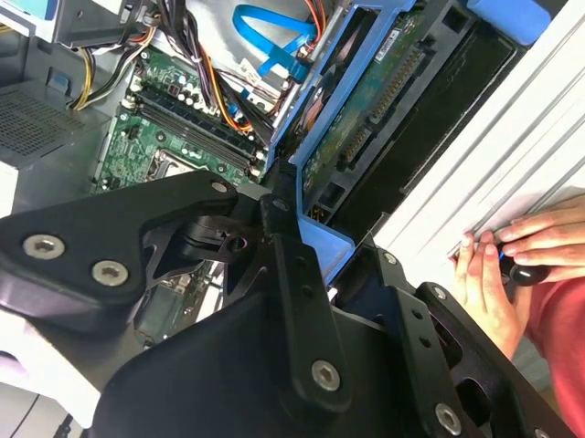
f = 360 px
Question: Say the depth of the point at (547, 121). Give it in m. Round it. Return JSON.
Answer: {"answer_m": 0.39}

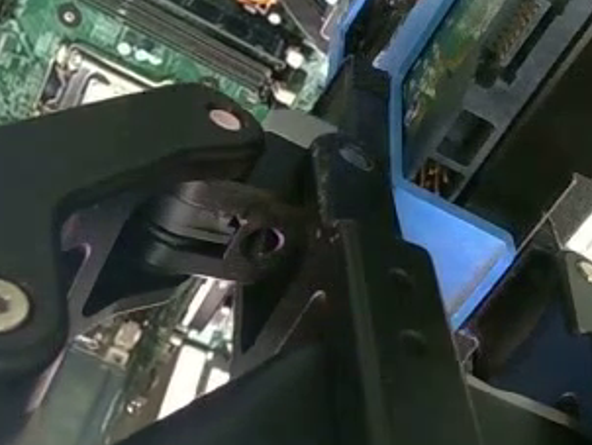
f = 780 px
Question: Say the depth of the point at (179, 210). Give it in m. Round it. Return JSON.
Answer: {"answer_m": 0.11}

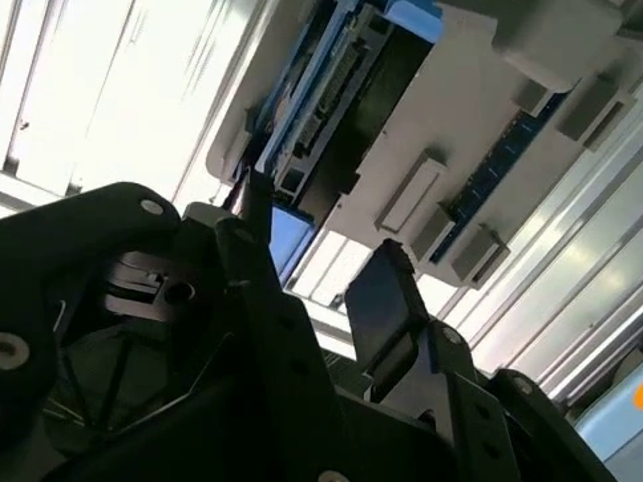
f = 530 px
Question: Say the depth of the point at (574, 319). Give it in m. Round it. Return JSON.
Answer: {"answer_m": 0.43}

